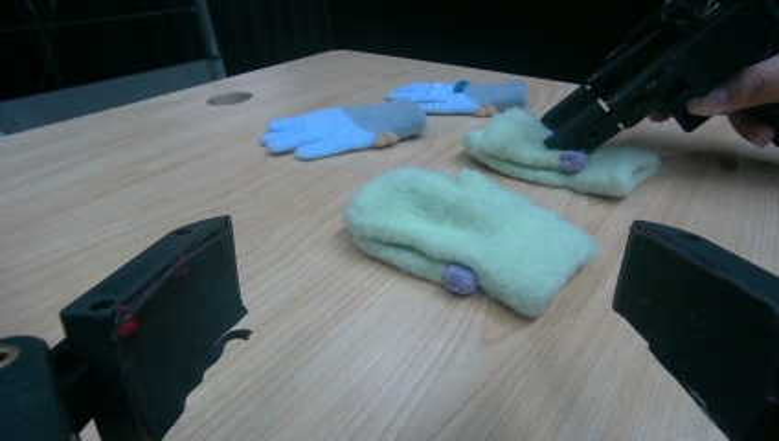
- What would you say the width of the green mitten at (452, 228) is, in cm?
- Best guess: 10.6cm.
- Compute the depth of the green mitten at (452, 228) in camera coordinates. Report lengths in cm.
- I'd estimate 19.1cm.
